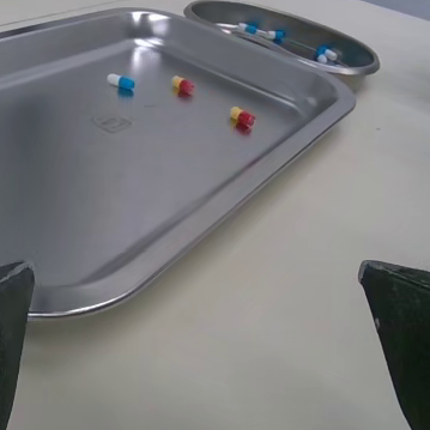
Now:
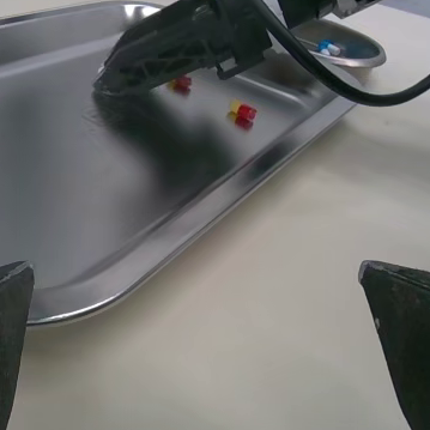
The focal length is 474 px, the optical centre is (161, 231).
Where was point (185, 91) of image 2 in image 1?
[187, 97]
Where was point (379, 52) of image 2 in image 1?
[373, 58]
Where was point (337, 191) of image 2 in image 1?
[328, 194]
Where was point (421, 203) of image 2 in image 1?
[406, 206]
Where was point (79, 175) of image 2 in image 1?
[91, 179]
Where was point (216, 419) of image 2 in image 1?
[213, 398]
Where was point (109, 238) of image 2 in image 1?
[119, 239]
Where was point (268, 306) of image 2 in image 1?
[262, 300]
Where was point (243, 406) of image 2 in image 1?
[237, 388]
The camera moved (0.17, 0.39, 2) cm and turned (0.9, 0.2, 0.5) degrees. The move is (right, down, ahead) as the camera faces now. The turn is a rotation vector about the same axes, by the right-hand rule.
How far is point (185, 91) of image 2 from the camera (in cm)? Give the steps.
Match in image 1: (187, 97)
Lens distortion: small
Corrected for the turn = (187, 97) rotated by (-0.9, -0.2, -0.5) degrees = (184, 105)
Disparity in y = 105 − 91 = 14 px
Pixels from centre = 105 − 231 = -126 px
Depth = (focal length × move down − pixels from centre × move ahead) / disparity = (474 × 0.39 − (-126) × 2) / 14 = (184.86 − (-252)) / 14 = 436.86 / 14 = 31.2 cm
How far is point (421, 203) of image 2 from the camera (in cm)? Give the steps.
Match in image 1: (406, 206)
Lens distortion: small
Corrected for the turn = (406, 206) rotated by (-0.9, -0.2, -0.5) degrees = (404, 211)
Disparity in x = 404 − 421 = -17 px
Pixels from centre = 404 − 161 = 243 px
Depth = (focal length × move right − pixels from centre × move ahead) / disparity = (474 × 0.17 − 243 × 2) / (-17) = (80.58 − 486) / (-17) = -405.42 / (-17) = 23.8 cm
